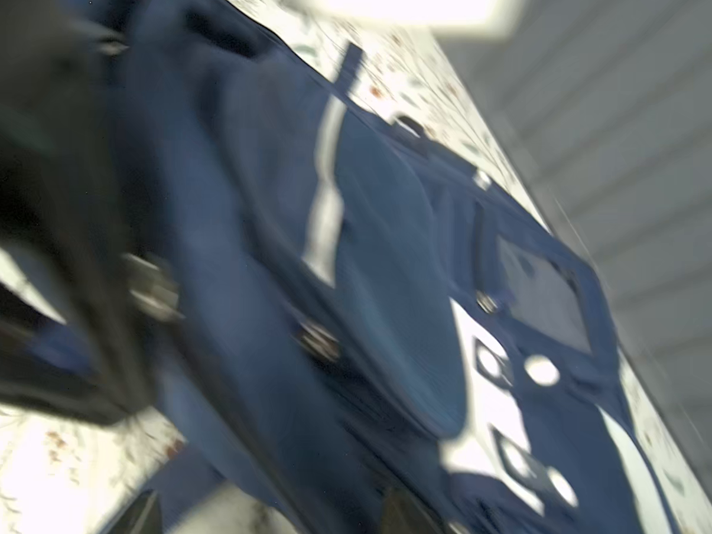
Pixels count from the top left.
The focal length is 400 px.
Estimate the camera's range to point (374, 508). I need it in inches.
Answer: 5 in
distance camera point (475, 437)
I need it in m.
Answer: 0.20 m
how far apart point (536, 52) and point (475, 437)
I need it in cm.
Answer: 51 cm
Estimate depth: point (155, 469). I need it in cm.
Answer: 18 cm
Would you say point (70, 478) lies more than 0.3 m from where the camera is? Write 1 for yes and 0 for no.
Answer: 0
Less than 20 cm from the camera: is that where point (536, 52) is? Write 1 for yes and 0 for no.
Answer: 0
